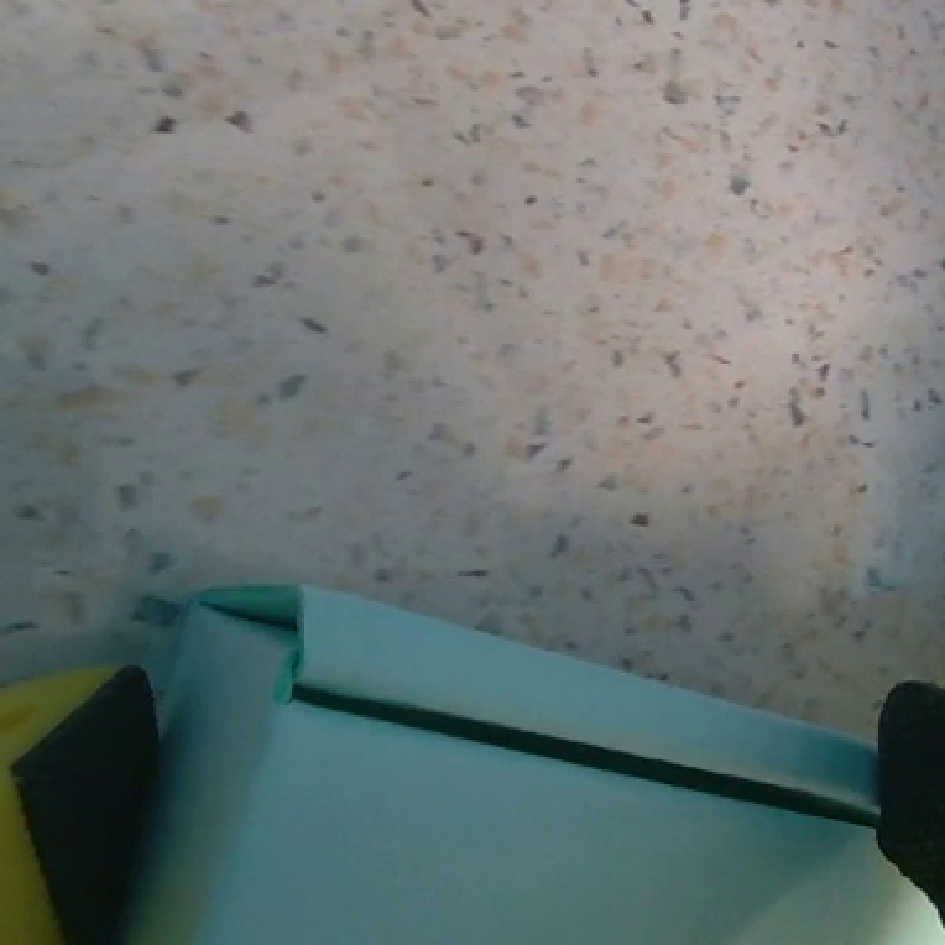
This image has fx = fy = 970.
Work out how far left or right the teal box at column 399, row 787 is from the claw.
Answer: Left by 11 mm
